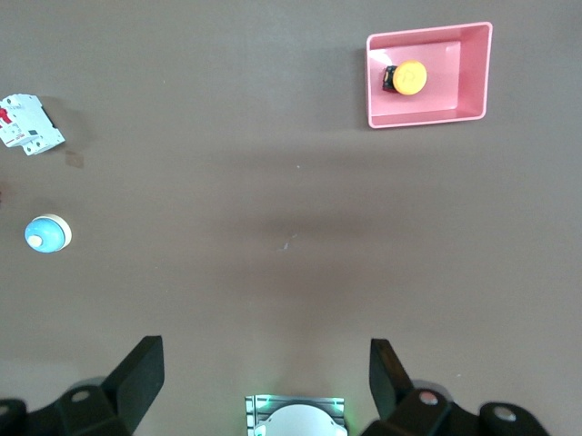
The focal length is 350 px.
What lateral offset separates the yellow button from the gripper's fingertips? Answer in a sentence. Compared with the fingertips, the yellow button sits off to the side by 15 cm to the right.
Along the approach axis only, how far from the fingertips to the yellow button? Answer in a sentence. The yellow button lies ahead of the gripper tips, along the gripper axis, by 27 cm.
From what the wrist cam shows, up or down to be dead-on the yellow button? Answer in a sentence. For the fingers to point right at the yellow button, the wrist-cam view says move up.
